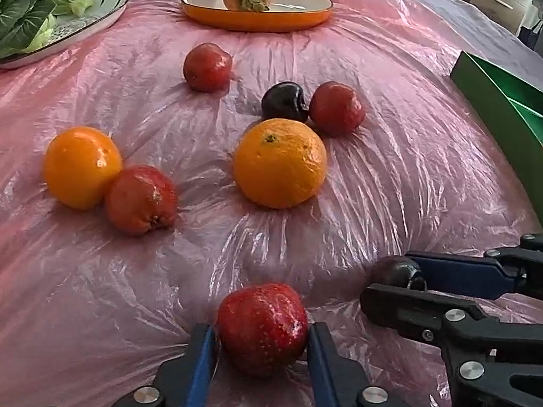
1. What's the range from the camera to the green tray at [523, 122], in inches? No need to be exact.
7 inches
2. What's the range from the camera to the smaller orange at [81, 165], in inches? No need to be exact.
5 inches
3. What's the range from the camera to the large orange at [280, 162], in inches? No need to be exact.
5 inches
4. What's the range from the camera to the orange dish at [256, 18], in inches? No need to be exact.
10 inches
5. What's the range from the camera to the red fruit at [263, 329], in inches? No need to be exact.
4 inches
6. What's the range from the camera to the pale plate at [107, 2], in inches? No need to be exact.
12 inches
